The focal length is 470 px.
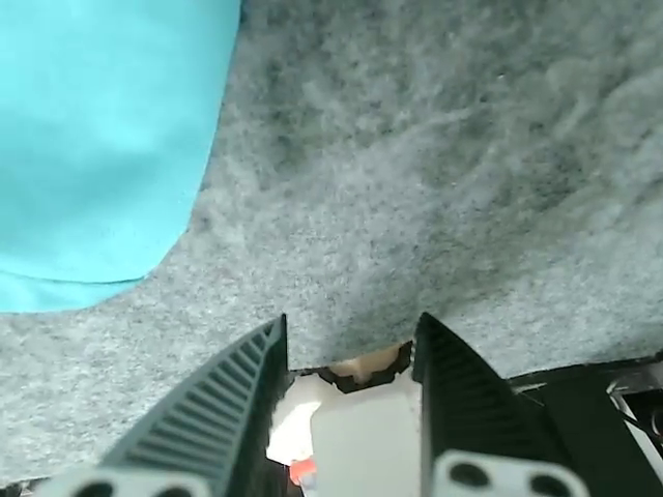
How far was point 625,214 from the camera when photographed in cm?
16.9

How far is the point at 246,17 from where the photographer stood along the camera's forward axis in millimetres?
103

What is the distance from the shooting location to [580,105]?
5.23 inches

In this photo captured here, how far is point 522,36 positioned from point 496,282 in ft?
0.325

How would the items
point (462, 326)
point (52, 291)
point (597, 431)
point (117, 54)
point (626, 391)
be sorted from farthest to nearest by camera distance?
point (626, 391), point (597, 431), point (462, 326), point (52, 291), point (117, 54)

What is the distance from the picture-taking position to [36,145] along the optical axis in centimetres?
10.6

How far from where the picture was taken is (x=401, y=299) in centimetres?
18.2

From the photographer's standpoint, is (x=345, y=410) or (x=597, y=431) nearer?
(x=345, y=410)

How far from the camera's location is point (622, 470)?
0.228 meters

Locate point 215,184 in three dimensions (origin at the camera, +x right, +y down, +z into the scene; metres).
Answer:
(-0.032, -0.019, 0.132)

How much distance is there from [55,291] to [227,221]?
0.049 m

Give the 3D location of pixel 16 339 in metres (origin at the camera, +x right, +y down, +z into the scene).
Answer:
(-0.112, 0.032, 0.168)

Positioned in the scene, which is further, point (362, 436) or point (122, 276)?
point (362, 436)

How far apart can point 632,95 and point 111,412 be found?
234 millimetres

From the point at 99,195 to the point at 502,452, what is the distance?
0.341 feet

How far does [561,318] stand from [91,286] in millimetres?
194

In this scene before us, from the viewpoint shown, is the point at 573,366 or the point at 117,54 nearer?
the point at 117,54

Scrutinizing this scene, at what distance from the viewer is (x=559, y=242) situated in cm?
17.6

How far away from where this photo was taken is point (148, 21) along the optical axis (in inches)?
3.79

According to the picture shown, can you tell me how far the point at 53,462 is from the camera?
9.49 inches

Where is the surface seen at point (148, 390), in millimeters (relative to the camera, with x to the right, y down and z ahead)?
(-79, 61, 205)

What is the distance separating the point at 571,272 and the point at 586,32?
0.337 feet

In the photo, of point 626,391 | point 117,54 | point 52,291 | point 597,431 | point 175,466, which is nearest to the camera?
point 175,466
